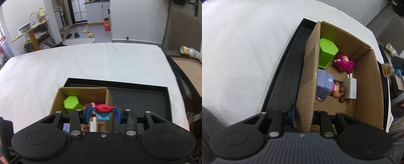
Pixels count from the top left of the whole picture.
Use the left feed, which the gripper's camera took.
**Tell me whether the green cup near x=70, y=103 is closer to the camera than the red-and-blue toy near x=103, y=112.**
no

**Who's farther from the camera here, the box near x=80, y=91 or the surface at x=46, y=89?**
the surface at x=46, y=89

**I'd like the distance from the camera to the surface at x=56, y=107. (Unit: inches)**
9.4 inches

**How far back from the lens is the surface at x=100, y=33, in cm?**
186.0 centimeters

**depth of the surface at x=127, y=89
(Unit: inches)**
13.7 inches

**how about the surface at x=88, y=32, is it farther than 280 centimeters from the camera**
no

